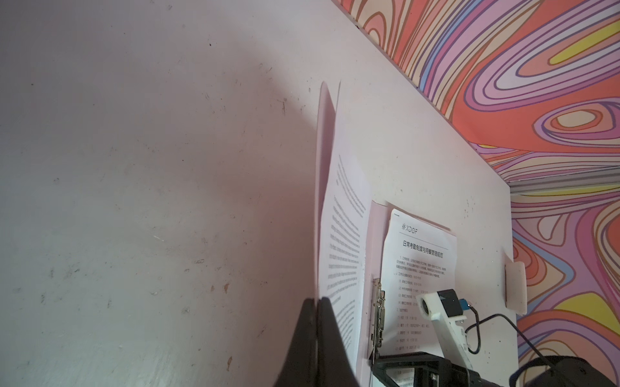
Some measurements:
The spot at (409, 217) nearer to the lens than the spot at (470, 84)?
Yes
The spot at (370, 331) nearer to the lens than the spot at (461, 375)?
No
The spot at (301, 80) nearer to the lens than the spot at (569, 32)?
Yes
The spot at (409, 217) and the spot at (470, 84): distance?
About 318 millimetres
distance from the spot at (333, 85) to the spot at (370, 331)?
About 332 millimetres
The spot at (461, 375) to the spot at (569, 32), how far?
About 513 millimetres
